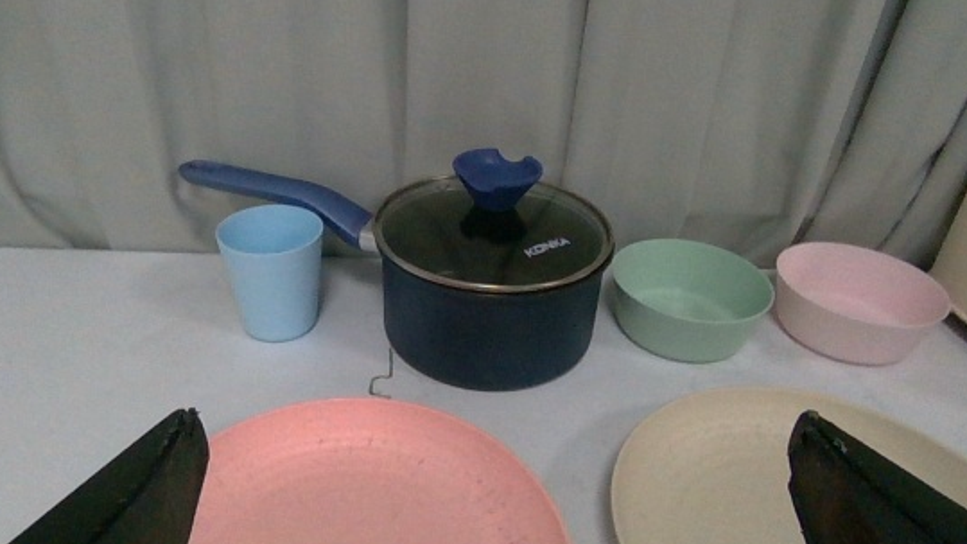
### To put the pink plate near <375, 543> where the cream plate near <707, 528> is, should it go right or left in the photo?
Right.

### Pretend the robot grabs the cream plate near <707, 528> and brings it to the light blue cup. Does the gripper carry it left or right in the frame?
Left.

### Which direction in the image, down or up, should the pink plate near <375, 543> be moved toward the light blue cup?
Up.

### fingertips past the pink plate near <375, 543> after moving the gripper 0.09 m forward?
No.

